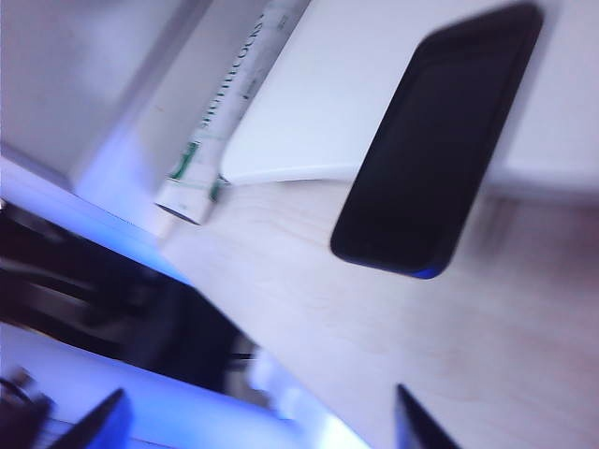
### How far forward, along the gripper's axis, is the phone from the tips of the jaws?
133 millimeters

### Is the phone leftward or rightward of the gripper?
right

